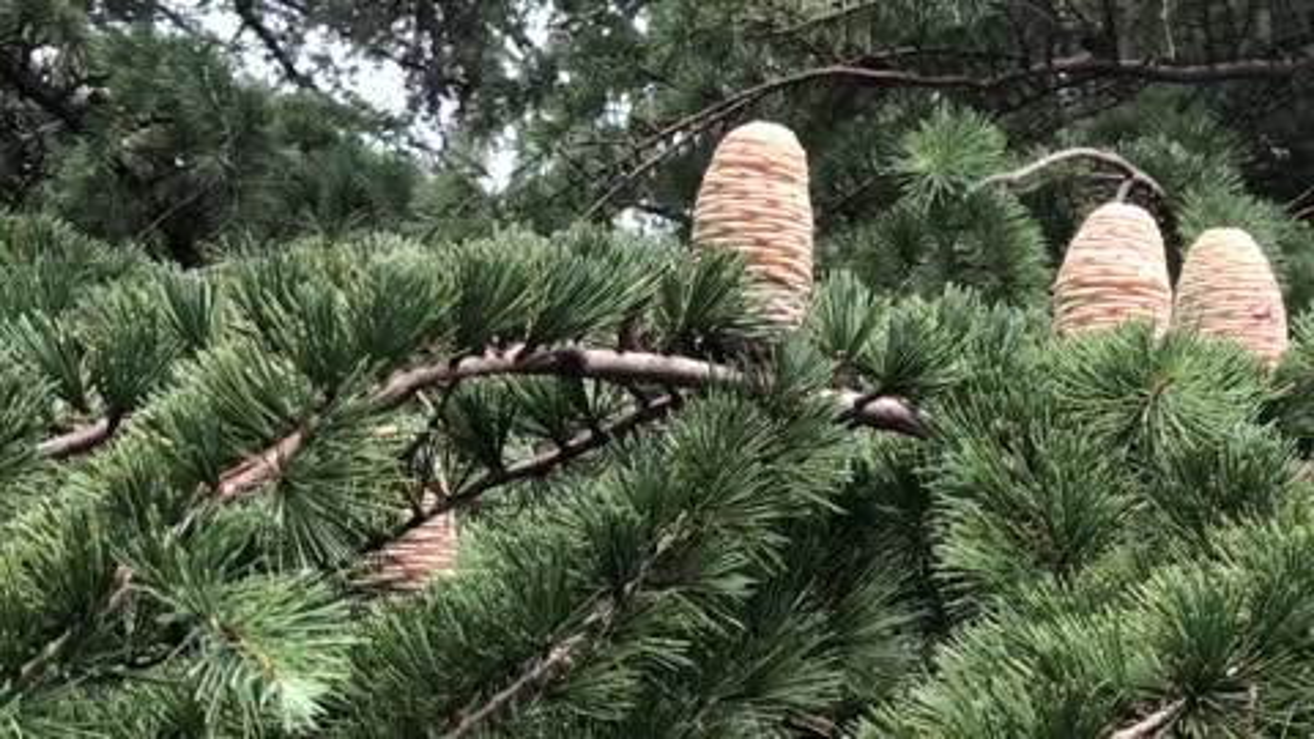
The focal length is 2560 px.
Q1. dist the brown branch located at 570,370 to the barrel-shaped pine cone located at 762,214?
A1. 6 inches

Q2. dist point 72,570 to point 992,529?
A2. 16 inches

Q3. dist point 1134,299 to point 546,329?
A3. 14 inches

Q4. Looking at this photo, is point 546,329 farther from the camera than point 72,570?
A4. yep

Q5. What's the range from the camera to point 1134,299?
A5. 50 inches

Q6. Estimate how far from the lens the barrel-shaped pine cone located at 762,214 is.
A6. 46 inches

Q7. Let me know the depth of the brown branch located at 570,370.
A7. 42 inches

Q8. What's the camera depth reading for point 992,529?
A8. 43 inches

